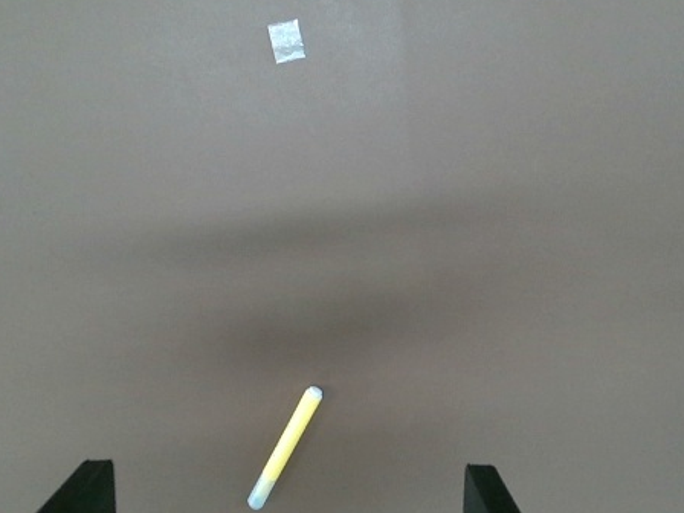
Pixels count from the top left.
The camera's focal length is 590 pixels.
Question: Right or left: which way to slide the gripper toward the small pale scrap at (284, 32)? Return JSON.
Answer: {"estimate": "left"}

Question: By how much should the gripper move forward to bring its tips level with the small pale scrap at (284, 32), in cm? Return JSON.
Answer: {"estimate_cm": 31.8}

